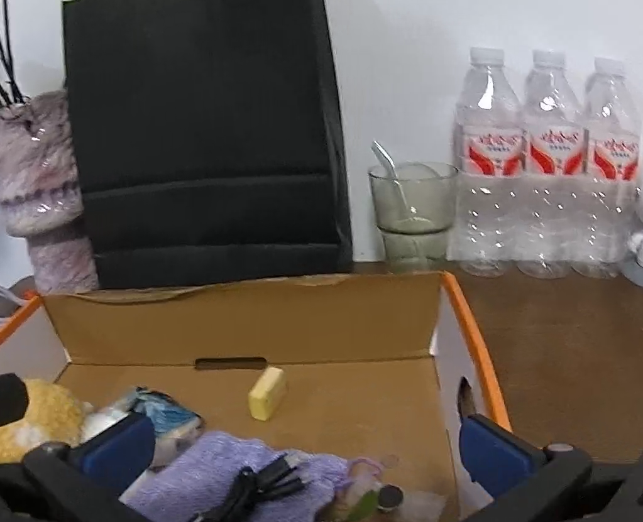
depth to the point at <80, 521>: 6 centimetres.
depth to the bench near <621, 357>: 31 centimetres.
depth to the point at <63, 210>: 44 centimetres.
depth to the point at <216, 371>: 34 centimetres.
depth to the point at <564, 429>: 25 centimetres.
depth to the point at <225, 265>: 42 centimetres.
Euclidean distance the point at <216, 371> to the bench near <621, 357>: 32 centimetres.
